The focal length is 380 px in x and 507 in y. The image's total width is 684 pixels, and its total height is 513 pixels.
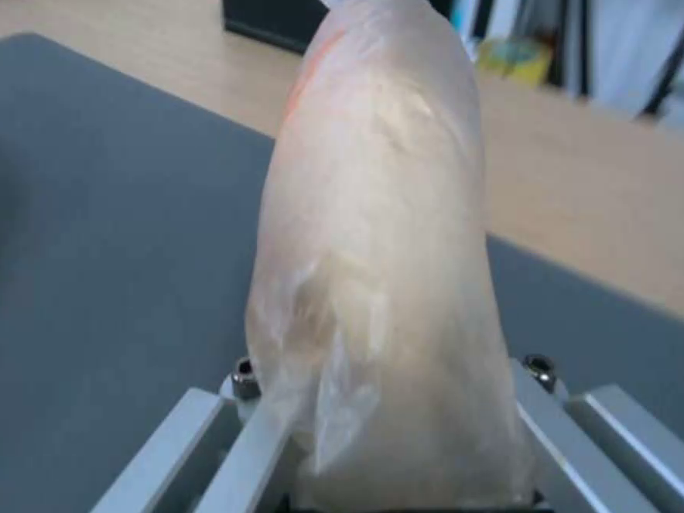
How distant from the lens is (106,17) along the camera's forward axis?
451 mm

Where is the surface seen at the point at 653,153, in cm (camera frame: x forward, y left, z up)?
(32.5, -26.4, 6.6)

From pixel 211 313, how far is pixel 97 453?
6.3 centimetres

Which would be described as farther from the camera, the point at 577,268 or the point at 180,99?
the point at 180,99

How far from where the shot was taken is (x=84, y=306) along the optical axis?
177 millimetres

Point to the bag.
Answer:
(377, 295)

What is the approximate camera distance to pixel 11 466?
0.132 m

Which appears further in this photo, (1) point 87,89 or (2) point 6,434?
(1) point 87,89

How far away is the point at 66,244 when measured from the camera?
0.661ft

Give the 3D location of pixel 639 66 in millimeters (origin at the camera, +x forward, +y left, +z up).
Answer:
(2202, -1705, 817)

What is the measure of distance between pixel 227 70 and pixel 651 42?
267.4 centimetres

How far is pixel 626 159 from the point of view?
0.315 m

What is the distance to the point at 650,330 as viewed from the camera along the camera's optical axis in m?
0.195

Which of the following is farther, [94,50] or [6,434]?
[94,50]

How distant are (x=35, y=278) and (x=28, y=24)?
0.370 meters

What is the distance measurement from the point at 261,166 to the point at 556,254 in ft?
0.636

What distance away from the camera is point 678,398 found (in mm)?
171

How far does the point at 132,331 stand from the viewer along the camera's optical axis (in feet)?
0.561
